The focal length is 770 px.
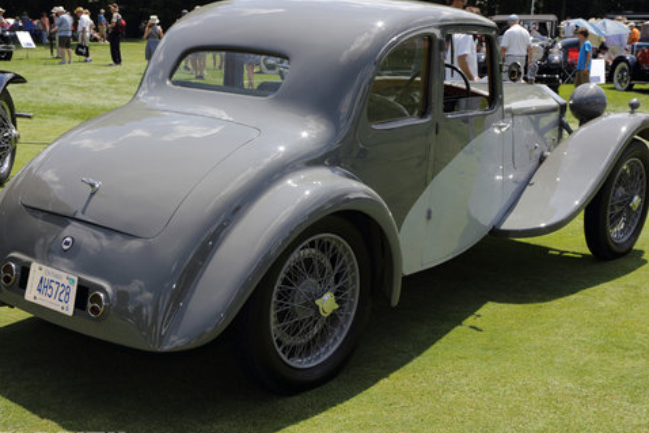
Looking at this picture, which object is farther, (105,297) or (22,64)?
(22,64)

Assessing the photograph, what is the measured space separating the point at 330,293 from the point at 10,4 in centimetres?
5902

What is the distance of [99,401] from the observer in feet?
11.4

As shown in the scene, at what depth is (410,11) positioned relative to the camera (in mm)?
4291

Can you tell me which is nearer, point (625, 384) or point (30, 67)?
point (625, 384)

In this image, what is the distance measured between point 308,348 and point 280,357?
0.88 feet

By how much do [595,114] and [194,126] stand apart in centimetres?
374

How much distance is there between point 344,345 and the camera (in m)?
3.80

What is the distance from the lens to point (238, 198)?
3.37 metres

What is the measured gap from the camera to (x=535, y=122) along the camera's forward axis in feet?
18.7

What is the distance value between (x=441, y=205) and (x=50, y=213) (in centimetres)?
219

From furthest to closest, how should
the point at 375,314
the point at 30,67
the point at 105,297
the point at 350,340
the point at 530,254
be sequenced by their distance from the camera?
the point at 30,67 → the point at 530,254 → the point at 375,314 → the point at 350,340 → the point at 105,297

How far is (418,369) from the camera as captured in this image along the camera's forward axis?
391cm

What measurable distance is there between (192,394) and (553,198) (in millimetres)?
3012

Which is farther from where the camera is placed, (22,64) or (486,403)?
(22,64)

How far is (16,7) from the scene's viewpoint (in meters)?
55.7

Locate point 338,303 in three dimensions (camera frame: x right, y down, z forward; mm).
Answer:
(71, 429, 3809)

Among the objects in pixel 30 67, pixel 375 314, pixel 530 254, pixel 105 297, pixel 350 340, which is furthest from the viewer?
pixel 30 67

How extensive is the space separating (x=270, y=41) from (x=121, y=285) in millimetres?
1629

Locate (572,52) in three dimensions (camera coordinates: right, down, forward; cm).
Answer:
(753, -499, 2337)

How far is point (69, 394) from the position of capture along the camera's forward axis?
138 inches

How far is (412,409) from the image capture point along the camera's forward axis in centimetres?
348

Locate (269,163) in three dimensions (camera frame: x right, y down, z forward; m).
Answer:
(-0.25, -0.24, 3.53)
